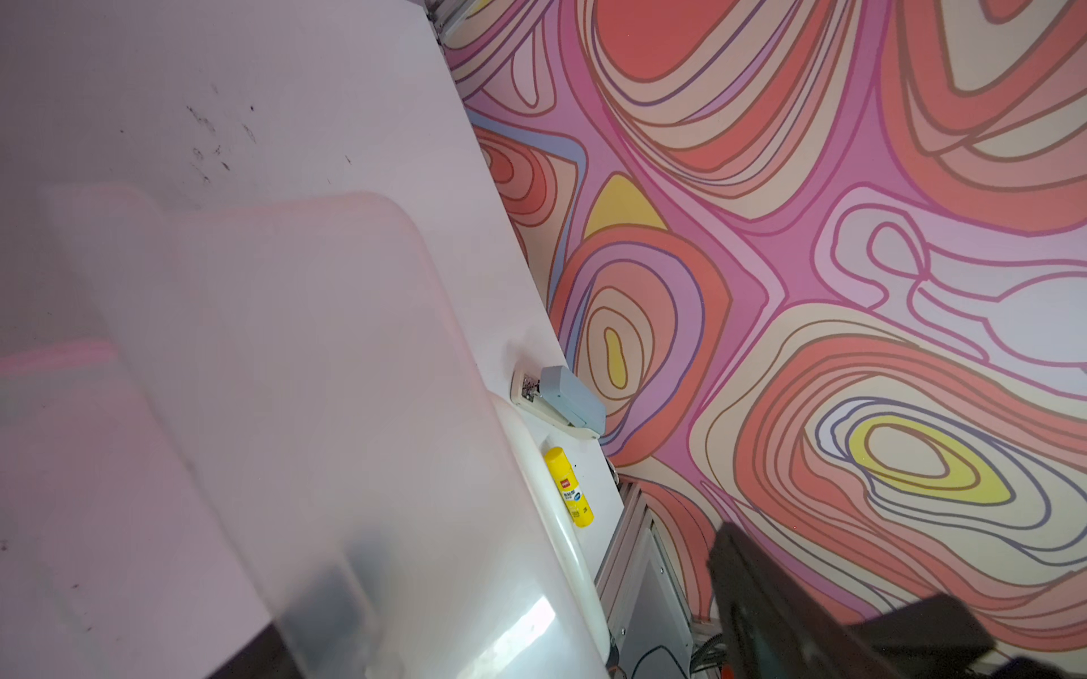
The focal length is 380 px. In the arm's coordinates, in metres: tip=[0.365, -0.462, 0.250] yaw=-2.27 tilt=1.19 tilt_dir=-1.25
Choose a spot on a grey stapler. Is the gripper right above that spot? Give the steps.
Grey stapler: at (569, 403)
Going straight down, the gripper lands at: (221, 542)
Offset right in the image ~ 0.271 m
Offset up in the image ~ 0.125 m
Image right, in the arm's axes = (cos(yaw), sin(yaw)) = (cos(-2.27), sin(-2.27)) = (-0.644, -0.765)
Image up, in the arm's axes = (-sin(yaw), cos(yaw)) = (0.765, -0.644)
Move = offset right * image right + offset up * image up = 0.271 * (-0.644, -0.765) + 0.125 * (0.765, -0.644) = (-0.079, -0.288) m
Target = tip + move = (0.365, -0.462) + (-0.079, -0.288) = (0.286, -0.750) m
Length of the move = sqrt((-0.079)**2 + (-0.288)**2) = 0.299 m
Lined up (within 0.02 m)? 0.299 >= 0.02, so no
